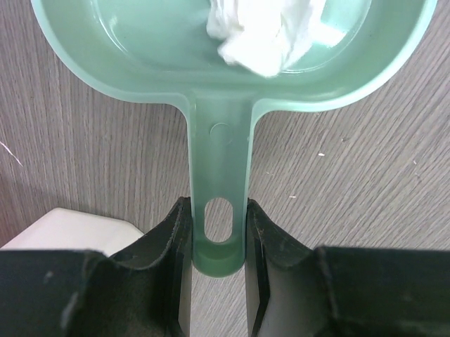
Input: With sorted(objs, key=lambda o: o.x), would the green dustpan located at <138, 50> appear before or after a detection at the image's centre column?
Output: before
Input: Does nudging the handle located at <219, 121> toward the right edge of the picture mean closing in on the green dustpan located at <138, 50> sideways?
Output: no
